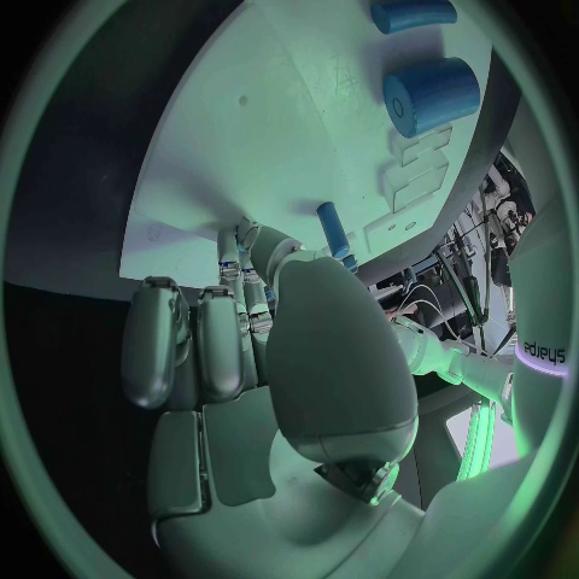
Input: How far from the camera would you say the spot at pixel x=415, y=241 is?
Output: About 326 mm
Input: What is the direct line distance between the spot at pixel x=205, y=171 and the spot at pixel x=415, y=241?
Output: About 453 mm
Input: Camera-to-spot at pixel x=290, y=146 range?
Output: About 85 mm
